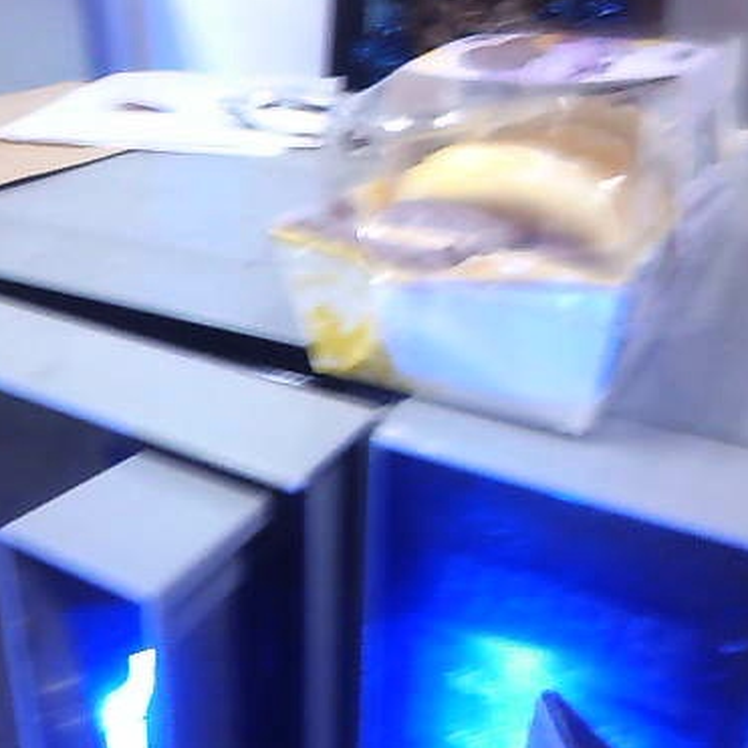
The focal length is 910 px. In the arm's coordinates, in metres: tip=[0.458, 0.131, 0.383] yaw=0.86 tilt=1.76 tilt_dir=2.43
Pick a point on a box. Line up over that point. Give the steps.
Box: pixel (515, 228)
Spot straight below the gripper: below the image
Gap right in the image ≈ 0.050 m
Gap up in the image ≈ 0.092 m
Image right, in the arm's axes = (cos(yaw), sin(yaw)) = (cos(0.86), sin(0.86)) = (0.652, 0.758)
Image up, in the arm's axes = (-sin(yaw), cos(yaw)) = (-0.758, 0.652)
Move = gap right × image right + gap up × image up = 0.050 × (0.652, 0.758) + 0.092 × (-0.758, 0.652) = (-0.037, 0.098) m
Target = tip + move = (0.458, 0.131) + (-0.037, 0.098) = (0.421, 0.229) m
Distance to move = √((-0.037)² + 0.098²) = 0.105 m
Lined up to begin with (within 0.02 m)? 0.105 ≥ 0.02, so no
